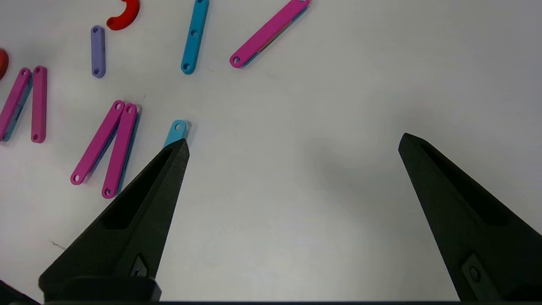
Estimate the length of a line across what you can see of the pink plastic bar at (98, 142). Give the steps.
True span ≈ 12.9 cm
Edge pixels: (74, 184), (122, 101)
Apparent span = sqrt((122 - 74)^2 + (184 - 101)^2) = 96 px
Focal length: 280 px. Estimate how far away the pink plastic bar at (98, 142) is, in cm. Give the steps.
Distance from the camera = focal length * true span / apparent span = 280 * 12.9 / 96 = 37.6 cm
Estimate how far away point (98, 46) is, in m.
0.411
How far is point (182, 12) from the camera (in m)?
0.397
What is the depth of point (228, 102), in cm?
35.2
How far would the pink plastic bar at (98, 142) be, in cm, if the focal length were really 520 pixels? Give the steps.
Distance from the camera = focal length * true span / apparent span = 520 * 12.9 / 96 = 69.9 cm
